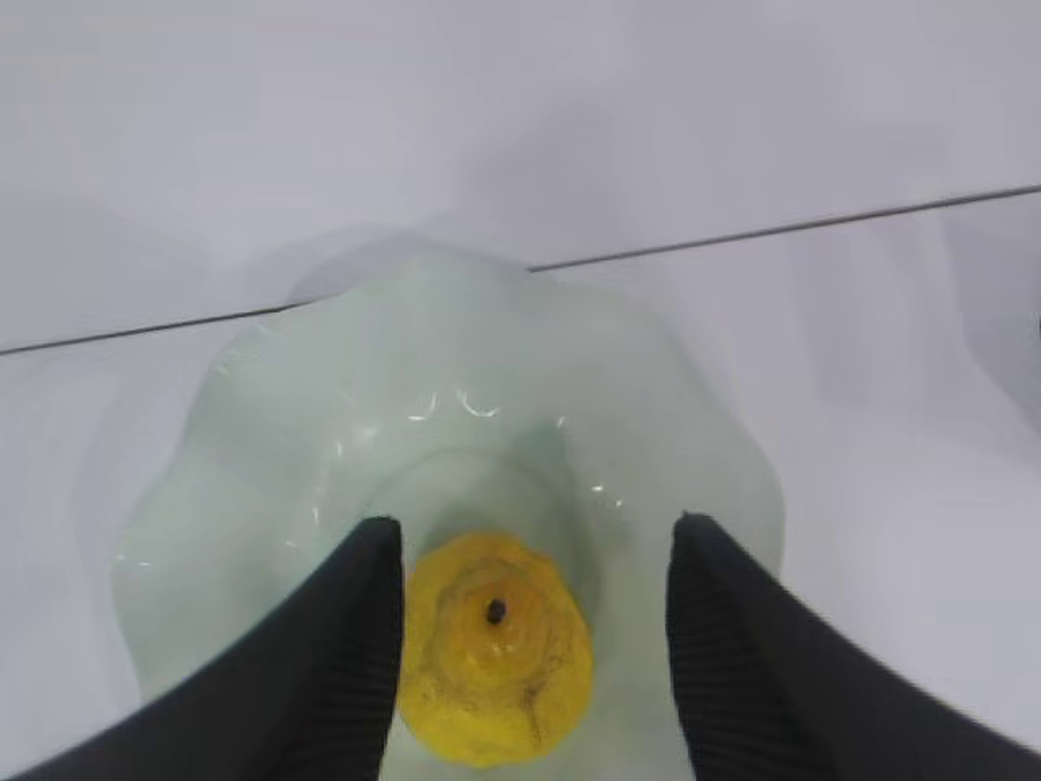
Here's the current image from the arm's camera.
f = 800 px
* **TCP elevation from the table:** 0.201 metres.
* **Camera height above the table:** 0.325 metres.
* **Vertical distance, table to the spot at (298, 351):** 0.054 metres.
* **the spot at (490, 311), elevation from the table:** 0.052 metres.
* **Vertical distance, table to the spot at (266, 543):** 0.019 metres.
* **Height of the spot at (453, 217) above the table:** 0.000 metres.
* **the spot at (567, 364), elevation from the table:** 0.037 metres.
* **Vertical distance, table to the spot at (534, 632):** 0.085 metres.
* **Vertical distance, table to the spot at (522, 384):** 0.022 metres.
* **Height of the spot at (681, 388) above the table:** 0.054 metres.
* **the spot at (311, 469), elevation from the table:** 0.016 metres.
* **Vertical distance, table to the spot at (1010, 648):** 0.000 metres.
